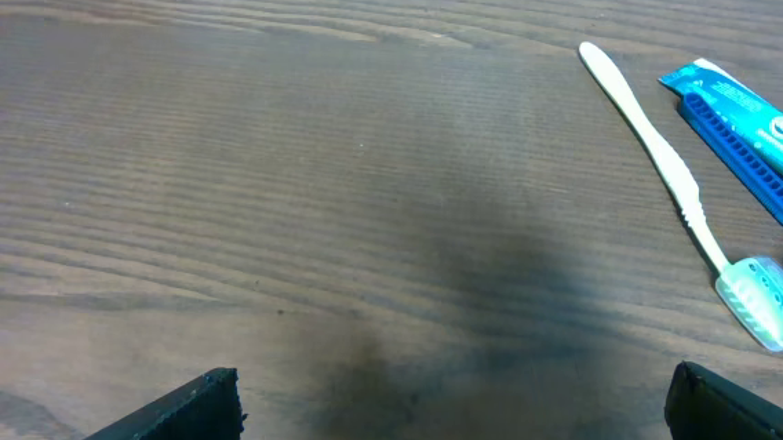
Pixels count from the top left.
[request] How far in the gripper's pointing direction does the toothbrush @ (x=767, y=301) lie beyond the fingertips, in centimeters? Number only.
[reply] 7.7
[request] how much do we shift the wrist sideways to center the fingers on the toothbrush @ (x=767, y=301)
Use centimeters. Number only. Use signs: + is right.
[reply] +13.0
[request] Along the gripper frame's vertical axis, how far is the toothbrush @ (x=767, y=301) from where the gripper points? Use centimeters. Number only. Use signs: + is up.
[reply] -3.1
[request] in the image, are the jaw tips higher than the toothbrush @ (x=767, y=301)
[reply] no
